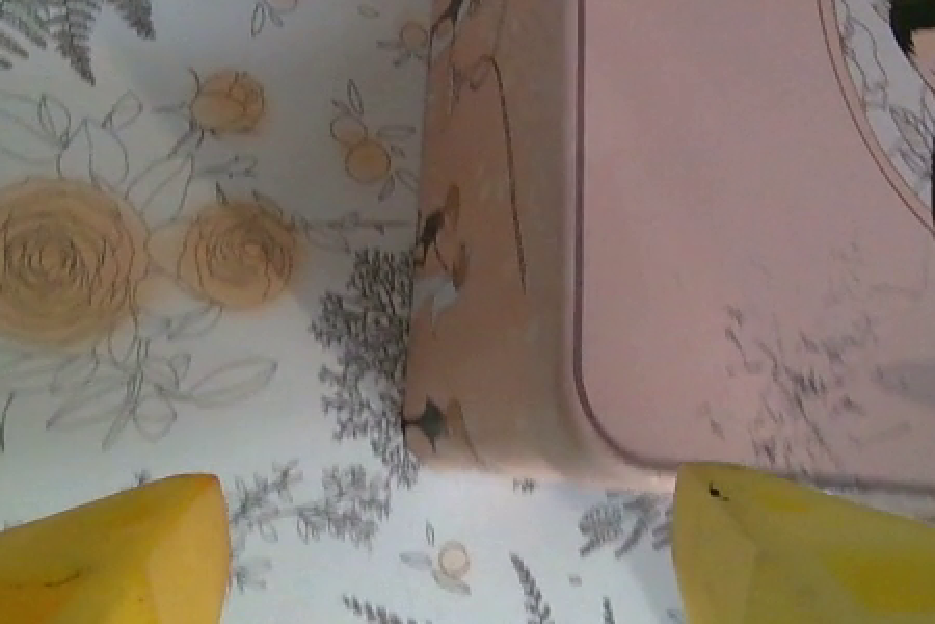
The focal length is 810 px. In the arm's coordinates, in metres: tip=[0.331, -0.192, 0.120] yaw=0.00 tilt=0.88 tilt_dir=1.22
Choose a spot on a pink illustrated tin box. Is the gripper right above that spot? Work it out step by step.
Pink illustrated tin box: pixel (757, 200)
Going straight down, the gripper lands at: (278, 514)
Error right in the picture ~ 0.069 m
Error up in the picture ~ 0.054 m
Picture right, in the arm's axes = (cos(yaw), sin(yaw)) = (cos(0.00), sin(0.00)) = (1.000, 0.000)
Picture up, in the arm's axes = (-sin(yaw), cos(yaw)) = (0.000, 1.000)
Move = error right * picture right + error up * picture up = 0.069 * (1.000, 0.000) + 0.054 * (0.000, 1.000) = (0.069, 0.054) m
Goal = tip + move = (0.331, -0.192) + (0.069, 0.054) = (0.400, -0.138) m
Distance to move = sqrt(0.069**2 + 0.054**2) = 0.088 m
Lined up (within 0.02 m)? 0.088 >= 0.02, so no
